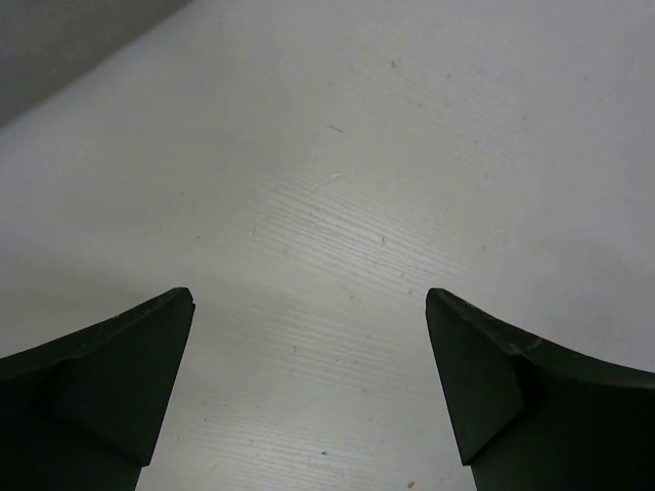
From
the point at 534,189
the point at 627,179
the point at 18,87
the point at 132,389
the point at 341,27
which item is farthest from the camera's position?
the point at 627,179

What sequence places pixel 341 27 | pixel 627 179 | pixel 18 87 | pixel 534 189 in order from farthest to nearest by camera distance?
pixel 627 179 > pixel 534 189 > pixel 341 27 > pixel 18 87

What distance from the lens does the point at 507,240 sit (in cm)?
29.6

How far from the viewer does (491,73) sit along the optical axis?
0.29 m

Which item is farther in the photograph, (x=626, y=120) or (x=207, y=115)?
(x=626, y=120)

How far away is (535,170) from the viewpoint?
0.993ft

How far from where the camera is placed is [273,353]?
0.26m

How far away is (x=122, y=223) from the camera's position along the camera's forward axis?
0.23 m

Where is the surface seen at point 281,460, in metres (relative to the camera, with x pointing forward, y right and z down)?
(0.258, -0.031, 0.136)

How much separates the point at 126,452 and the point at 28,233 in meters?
0.18

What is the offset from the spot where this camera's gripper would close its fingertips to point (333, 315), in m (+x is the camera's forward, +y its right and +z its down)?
(0.117, 0.008, 0.027)

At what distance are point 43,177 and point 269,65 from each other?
0.485ft

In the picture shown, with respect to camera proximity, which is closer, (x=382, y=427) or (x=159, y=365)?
(x=159, y=365)

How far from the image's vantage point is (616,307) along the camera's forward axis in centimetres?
32.2

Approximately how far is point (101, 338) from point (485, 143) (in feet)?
0.91

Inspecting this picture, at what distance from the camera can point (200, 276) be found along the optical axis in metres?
0.24

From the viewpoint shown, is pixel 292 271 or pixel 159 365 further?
pixel 292 271

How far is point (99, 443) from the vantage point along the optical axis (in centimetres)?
8.8

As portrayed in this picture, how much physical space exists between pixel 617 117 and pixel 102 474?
404 mm

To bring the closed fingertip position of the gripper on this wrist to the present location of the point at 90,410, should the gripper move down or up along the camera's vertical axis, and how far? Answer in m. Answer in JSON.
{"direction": "down", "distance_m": 0.018}

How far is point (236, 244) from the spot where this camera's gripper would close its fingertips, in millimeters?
115

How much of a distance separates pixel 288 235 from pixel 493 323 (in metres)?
0.17

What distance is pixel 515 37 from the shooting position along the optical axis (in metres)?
0.30

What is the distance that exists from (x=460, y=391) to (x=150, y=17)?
0.26 metres

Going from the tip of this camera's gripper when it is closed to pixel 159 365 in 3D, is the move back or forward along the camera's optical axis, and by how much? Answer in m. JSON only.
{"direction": "back", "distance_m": 0.031}

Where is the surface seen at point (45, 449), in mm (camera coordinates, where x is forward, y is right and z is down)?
(71, -51, 35)

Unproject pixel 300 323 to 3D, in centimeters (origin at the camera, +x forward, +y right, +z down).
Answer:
(26.1, -2.0, 4.7)
